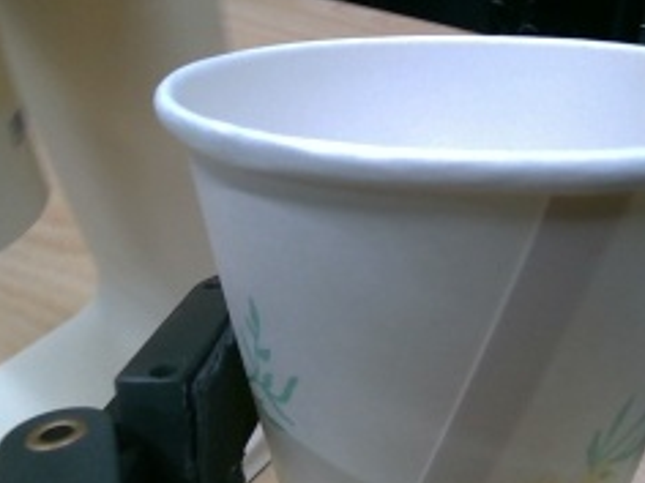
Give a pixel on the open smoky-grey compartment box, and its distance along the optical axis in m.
There isn't an open smoky-grey compartment box in this view.
What is the Euclidean distance between the spot at x=558, y=143 and the spot at x=531, y=58?
0.014 m or so.
Where in the image can you see the paper cup?
x=474, y=304
